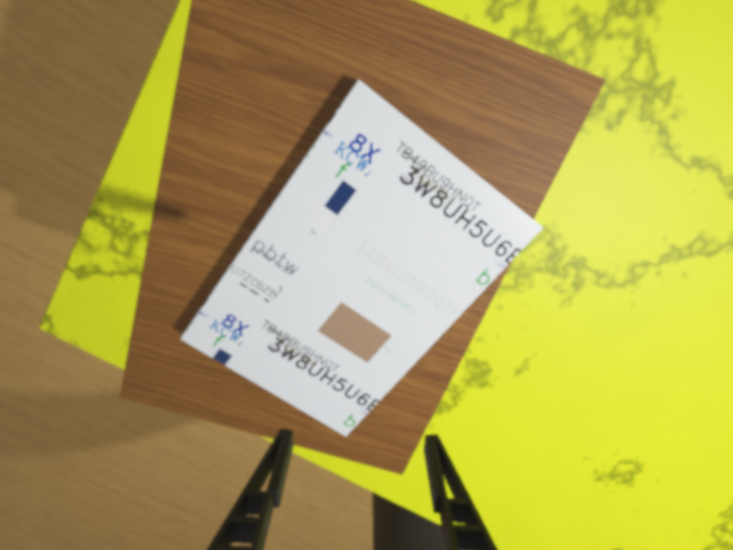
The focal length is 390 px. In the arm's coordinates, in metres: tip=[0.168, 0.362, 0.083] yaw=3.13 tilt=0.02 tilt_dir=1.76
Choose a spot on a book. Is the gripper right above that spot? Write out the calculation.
Book: at (358, 265)
Where the gripper would land: (363, 262)
Offset right in the picture ≈ -0.004 m
Offset up in the picture ≈ -0.002 m
Picture right, in the arm's axes = (cos(yaw), sin(yaw)) = (cos(3.13), sin(3.13)) = (-1.000, 0.012)
Picture up, in the arm's axes = (-sin(yaw), cos(yaw)) = (-0.012, -1.000)
Move = offset right * picture right + offset up * picture up = -0.004 * (-1.000, 0.012) + (-0.002) * (-0.012, -1.000) = (0.004, 0.002) m
Target = tip + move = (0.168, 0.362) + (0.004, 0.002) = (0.172, 0.364) m
Length of the move = sqrt(0.004^2 + 0.002^2) = 0.004 m
Lined up (within 0.02 m)? 0.004 < 0.02, so yes
